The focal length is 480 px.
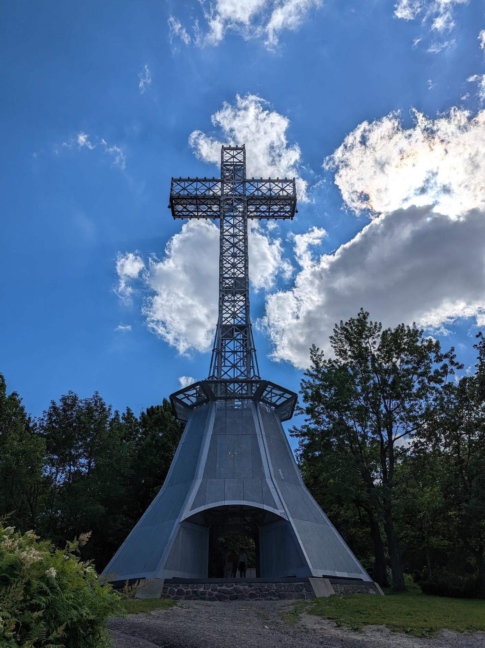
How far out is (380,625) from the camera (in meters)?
10.4

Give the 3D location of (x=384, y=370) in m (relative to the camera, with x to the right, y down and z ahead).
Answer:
(6.93, 2.28, 23.50)

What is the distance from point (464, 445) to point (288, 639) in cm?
1576

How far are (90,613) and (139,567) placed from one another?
13.5 metres

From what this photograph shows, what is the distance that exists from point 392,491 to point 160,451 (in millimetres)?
16050

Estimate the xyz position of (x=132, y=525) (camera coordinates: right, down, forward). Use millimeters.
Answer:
(-6334, 11539, 27656)

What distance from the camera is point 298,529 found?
17234mm

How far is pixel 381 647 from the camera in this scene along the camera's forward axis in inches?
326

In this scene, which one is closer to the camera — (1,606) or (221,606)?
(1,606)

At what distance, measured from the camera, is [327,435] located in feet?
76.3

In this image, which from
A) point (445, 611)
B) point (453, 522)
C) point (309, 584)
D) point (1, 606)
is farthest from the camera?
point (453, 522)

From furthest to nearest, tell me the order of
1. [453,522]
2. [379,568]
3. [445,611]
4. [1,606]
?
1. [379,568]
2. [453,522]
3. [445,611]
4. [1,606]

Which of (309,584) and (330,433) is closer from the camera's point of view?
(309,584)

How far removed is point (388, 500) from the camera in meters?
21.0

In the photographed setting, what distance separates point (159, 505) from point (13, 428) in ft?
37.2

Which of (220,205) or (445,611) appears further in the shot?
(220,205)

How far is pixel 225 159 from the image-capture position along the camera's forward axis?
1200 inches

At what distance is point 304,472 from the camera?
3173 cm

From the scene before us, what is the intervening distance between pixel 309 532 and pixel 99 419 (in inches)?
643

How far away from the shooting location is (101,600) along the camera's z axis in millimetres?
4574

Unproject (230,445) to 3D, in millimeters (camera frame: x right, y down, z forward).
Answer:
(-512, 5274, 20891)

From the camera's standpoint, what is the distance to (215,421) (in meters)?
22.2

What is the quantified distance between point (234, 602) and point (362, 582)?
5.11 meters
